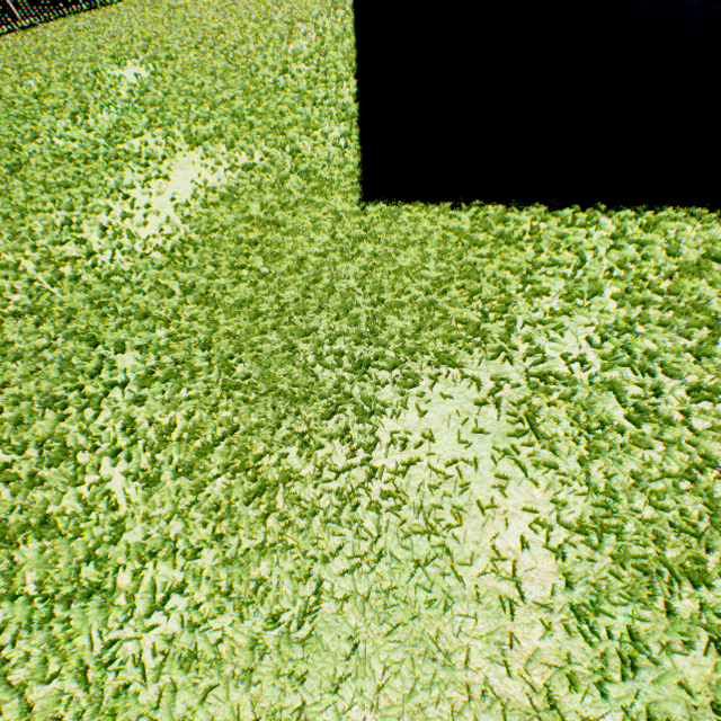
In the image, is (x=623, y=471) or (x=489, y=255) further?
(x=489, y=255)

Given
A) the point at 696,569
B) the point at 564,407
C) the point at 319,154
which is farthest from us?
the point at 319,154

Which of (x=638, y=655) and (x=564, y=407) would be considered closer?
(x=638, y=655)

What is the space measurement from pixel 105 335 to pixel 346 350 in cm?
249

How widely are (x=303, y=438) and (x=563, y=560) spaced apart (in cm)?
176

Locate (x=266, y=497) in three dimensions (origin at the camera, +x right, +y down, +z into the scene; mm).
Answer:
(-638, 928, 2443)

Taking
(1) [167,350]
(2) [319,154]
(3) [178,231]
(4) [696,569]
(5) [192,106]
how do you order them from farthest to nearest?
(5) [192,106], (2) [319,154], (3) [178,231], (1) [167,350], (4) [696,569]

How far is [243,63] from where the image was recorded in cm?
775

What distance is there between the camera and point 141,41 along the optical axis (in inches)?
403

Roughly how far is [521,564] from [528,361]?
4.69ft

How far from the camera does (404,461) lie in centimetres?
244

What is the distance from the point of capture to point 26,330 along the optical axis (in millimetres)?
3877

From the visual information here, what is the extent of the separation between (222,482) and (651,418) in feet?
9.66

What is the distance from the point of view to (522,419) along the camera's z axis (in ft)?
8.24

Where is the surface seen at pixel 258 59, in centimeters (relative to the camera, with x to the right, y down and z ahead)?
(-220, -649, 777)

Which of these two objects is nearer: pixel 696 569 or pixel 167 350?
pixel 696 569

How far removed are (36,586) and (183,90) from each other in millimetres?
8594

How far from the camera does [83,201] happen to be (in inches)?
209

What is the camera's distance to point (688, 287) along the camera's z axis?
9.59 ft

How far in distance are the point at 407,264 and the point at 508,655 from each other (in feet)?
9.71

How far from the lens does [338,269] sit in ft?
11.9

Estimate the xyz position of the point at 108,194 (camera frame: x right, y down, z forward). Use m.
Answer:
(-3.70, -2.44, 5.29)

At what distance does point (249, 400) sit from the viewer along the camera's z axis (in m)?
2.90
